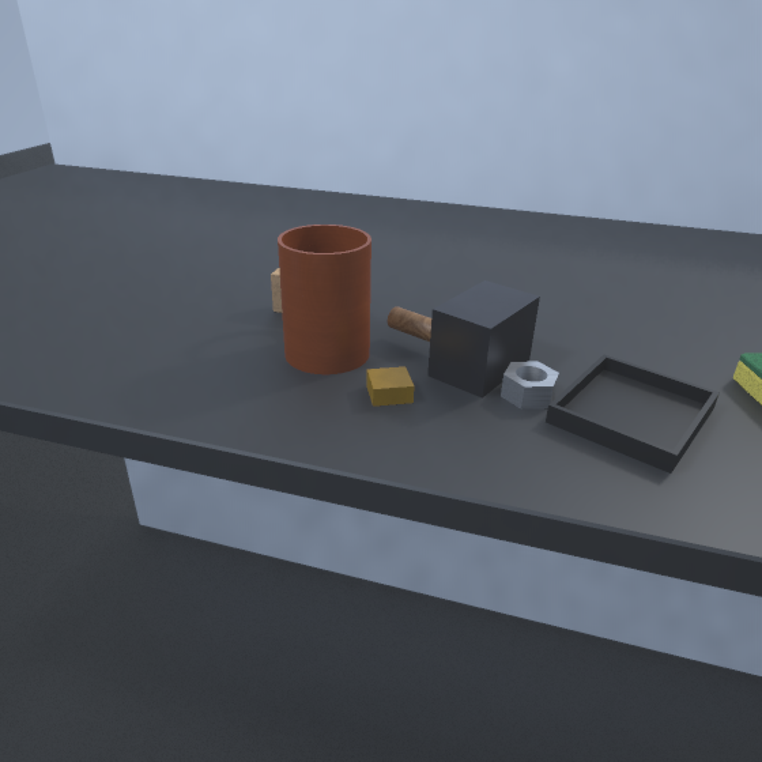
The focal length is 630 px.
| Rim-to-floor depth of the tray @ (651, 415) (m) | 0.012 |
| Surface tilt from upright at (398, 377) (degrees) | 90 |
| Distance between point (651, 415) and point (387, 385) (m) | 0.200 |
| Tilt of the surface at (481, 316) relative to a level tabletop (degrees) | 0 |
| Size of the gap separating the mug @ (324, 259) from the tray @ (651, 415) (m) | 0.160 |
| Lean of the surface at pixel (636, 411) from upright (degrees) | 90 |
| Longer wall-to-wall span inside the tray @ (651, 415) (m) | 0.096 |
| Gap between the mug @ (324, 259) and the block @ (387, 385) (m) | 0.028 |
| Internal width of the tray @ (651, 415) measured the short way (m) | 0.084 |
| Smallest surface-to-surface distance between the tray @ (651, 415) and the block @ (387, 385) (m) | 0.100 |
